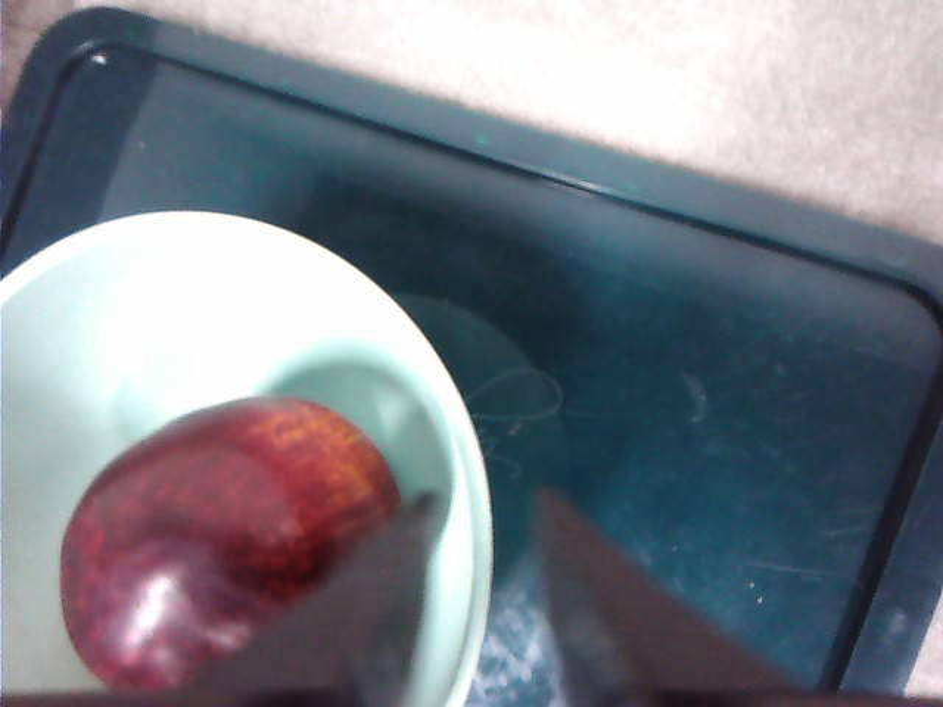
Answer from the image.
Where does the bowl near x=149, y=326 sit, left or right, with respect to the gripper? Left.
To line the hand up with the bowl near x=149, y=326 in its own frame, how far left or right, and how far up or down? Left by 2.9 inches, then up by 1.0 inches.
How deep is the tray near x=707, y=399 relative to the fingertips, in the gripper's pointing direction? 1.4 inches.
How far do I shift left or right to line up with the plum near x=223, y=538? Left by 1.7 inches.
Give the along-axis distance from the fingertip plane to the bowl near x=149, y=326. 1.4 inches.
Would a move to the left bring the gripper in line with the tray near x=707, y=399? No.
